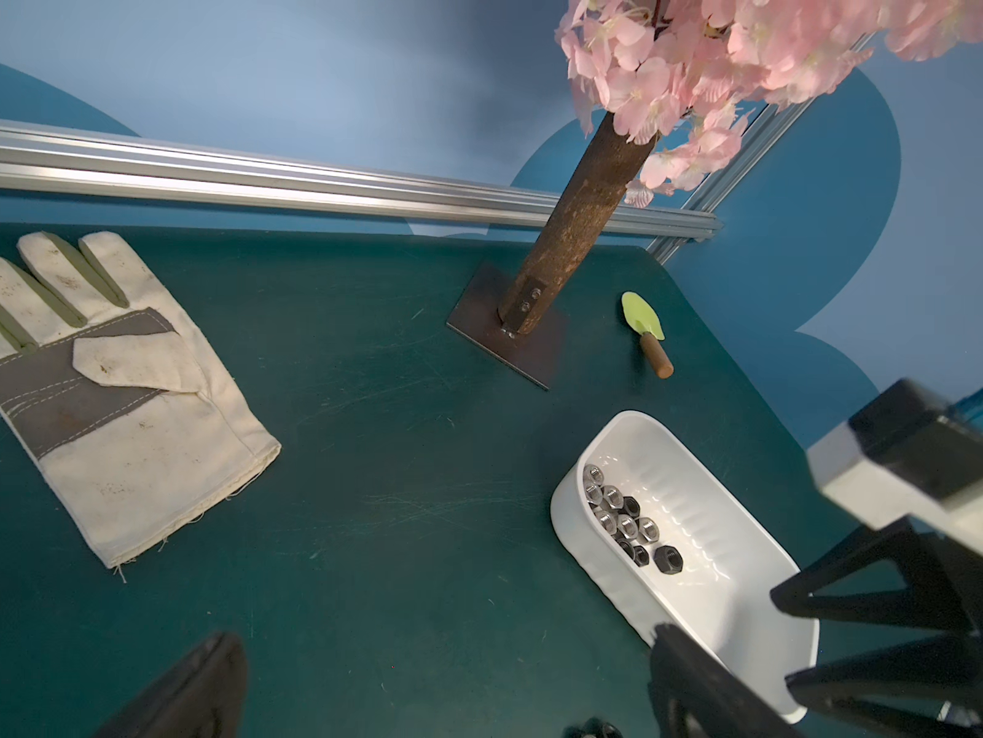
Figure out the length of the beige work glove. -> 22.0 cm.
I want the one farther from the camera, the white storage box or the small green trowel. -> The small green trowel.
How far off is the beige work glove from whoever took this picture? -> 29.3 cm.
